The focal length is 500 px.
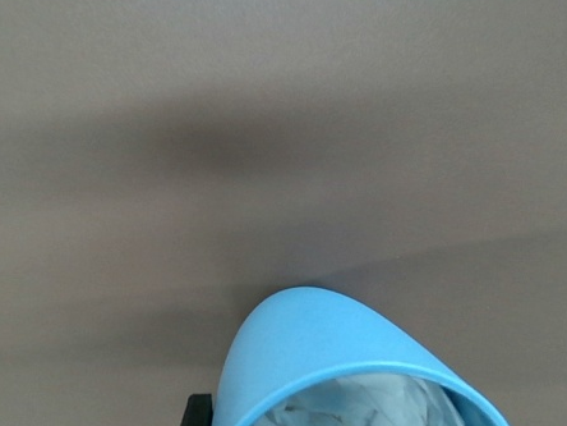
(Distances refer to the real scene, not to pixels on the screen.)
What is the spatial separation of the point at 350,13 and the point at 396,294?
114 millimetres

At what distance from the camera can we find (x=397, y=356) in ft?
0.413

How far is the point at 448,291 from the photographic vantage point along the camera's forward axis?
0.217 m

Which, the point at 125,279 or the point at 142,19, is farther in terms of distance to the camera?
the point at 125,279

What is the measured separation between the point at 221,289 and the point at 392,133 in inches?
3.70

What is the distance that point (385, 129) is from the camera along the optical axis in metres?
0.191

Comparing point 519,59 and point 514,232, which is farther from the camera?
point 514,232

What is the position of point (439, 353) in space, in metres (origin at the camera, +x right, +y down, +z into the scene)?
(0.071, 0.064, 0.227)

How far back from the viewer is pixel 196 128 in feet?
0.611

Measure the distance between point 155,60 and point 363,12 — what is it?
0.075 metres

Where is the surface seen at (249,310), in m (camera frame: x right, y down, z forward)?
(-0.015, 0.042, 0.214)

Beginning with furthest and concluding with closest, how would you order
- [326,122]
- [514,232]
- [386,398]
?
[514,232], [326,122], [386,398]

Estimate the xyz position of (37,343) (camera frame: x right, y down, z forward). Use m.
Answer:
(-0.112, 0.059, 0.214)

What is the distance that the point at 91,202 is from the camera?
0.193 metres

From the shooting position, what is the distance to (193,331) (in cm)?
21.7

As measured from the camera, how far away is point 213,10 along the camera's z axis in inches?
6.81

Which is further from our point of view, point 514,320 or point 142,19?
point 514,320

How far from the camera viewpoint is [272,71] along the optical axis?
0.181 m

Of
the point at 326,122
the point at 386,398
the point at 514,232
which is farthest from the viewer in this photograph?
the point at 514,232

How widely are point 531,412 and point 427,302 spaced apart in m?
0.086

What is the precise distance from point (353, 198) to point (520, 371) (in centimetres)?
11.9

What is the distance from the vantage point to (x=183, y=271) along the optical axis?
20.6cm

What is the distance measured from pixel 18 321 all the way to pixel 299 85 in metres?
0.158
